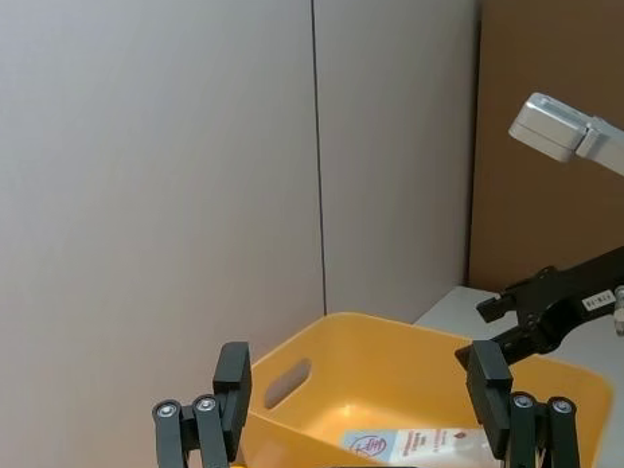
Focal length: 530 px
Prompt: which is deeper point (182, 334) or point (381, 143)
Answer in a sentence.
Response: I'd go with point (381, 143).

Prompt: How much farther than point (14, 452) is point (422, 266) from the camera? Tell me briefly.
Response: 49.9 cm.

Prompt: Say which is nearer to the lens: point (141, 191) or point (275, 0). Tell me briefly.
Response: Going with point (141, 191).

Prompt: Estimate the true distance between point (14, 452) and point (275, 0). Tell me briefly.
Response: Around 41.0 cm, point to point.

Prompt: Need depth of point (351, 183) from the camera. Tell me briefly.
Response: Maybe 63.3 cm.

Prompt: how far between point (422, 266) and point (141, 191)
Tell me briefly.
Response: Close to 54.5 cm.

